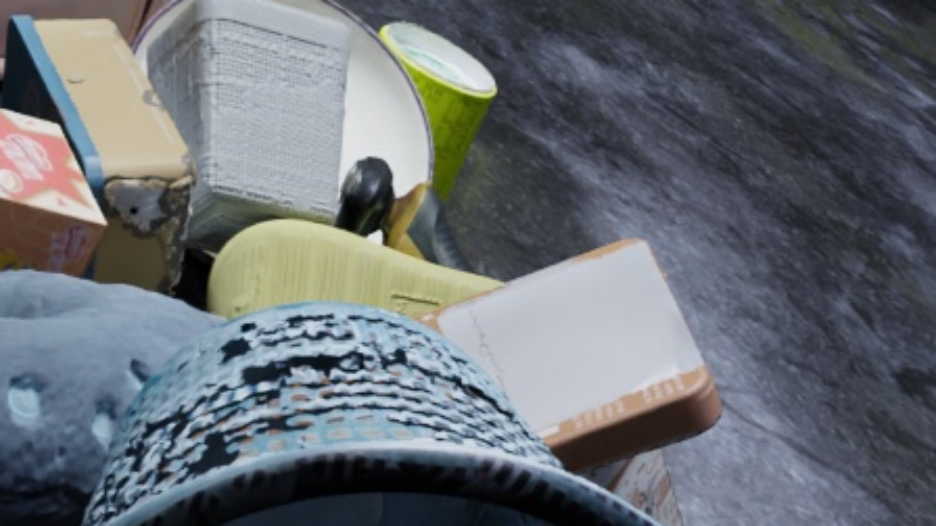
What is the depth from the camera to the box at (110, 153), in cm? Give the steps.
Edges: (26, 16), (167, 292)
Real size parallel to the image plane ≈ 16.2 cm
Size in the image = √((167 - 26)² + (292 - 16)²) = 310 px
Focal length ≈ 1920 px
Distance from the camera = focal length · real size / size in the image = 1920 · 16.2 / 310 = 100.3 cm
